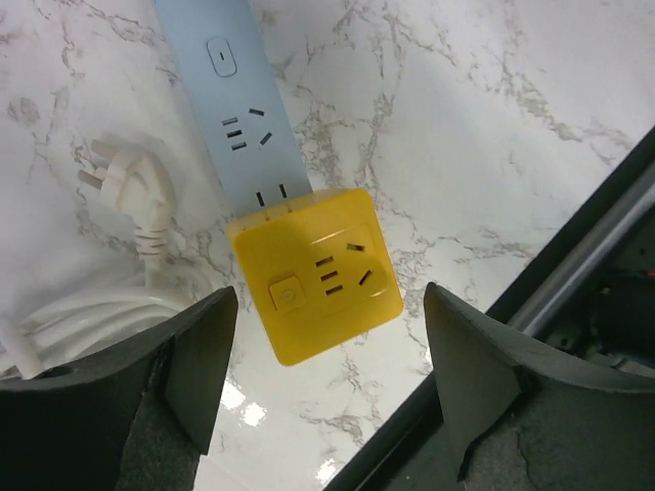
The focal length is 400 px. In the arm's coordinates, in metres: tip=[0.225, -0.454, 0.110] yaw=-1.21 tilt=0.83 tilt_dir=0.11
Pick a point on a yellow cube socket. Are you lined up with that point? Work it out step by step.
Yellow cube socket: pixel (317, 270)
Where the gripper would land if lowered straight down: (320, 290)
Error right in the picture: about -0.001 m
Error up in the picture: about 0.008 m
Picture right, in the arm's axes = (cos(yaw), sin(yaw)) = (cos(-1.21), sin(-1.21)) = (0.353, -0.936)
Picture up, in the arm's axes = (-sin(yaw), cos(yaw)) = (0.936, 0.353)
Move = error right * picture right + error up * picture up = -0.001 * (0.353, -0.936) + 0.008 * (0.936, 0.353) = (0.007, 0.004) m
Goal = tip + move = (0.225, -0.454) + (0.007, 0.004) = (0.232, -0.450) m
Distance to move = sqrt(0.007^2 + 0.004^2) = 0.008 m
Lined up (within 0.02 m)? 0.008 < 0.02, so yes
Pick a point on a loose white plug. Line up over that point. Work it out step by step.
Loose white plug: pixel (128, 188)
Where the gripper would land if lowered straight down: (320, 290)
Error right in the picture: about -0.080 m
Error up in the picture: about 0.043 m
Picture right, in the arm's axes = (cos(yaw), sin(yaw)) = (cos(-1.21), sin(-1.21)) = (0.353, -0.936)
Picture up, in the arm's axes = (-sin(yaw), cos(yaw)) = (0.936, 0.353)
Move = error right * picture right + error up * picture up = -0.080 * (0.353, -0.936) + 0.043 * (0.936, 0.353) = (0.012, 0.090) m
Goal = tip + move = (0.225, -0.454) + (0.012, 0.090) = (0.237, -0.364) m
Distance to move = sqrt(0.012^2 + 0.090^2) = 0.091 m
Already lined up (within 0.02 m)? 0.091 >= 0.02, so no
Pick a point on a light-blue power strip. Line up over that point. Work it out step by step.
Light-blue power strip: pixel (241, 102)
Where the gripper would land if lowered straight down: (320, 290)
Error right in the picture: about -0.027 m
Error up in the picture: about 0.086 m
Picture right, in the arm's axes = (cos(yaw), sin(yaw)) = (cos(-1.21), sin(-1.21)) = (0.353, -0.936)
Picture up, in the arm's axes = (-sin(yaw), cos(yaw)) = (0.936, 0.353)
Move = error right * picture right + error up * picture up = -0.027 * (0.353, -0.936) + 0.086 * (0.936, 0.353) = (0.071, 0.056) m
Goal = tip + move = (0.225, -0.454) + (0.071, 0.056) = (0.296, -0.398) m
Distance to move = sqrt(0.071^2 + 0.056^2) = 0.090 m
Already lined up (within 0.02 m)? 0.090 >= 0.02, so no
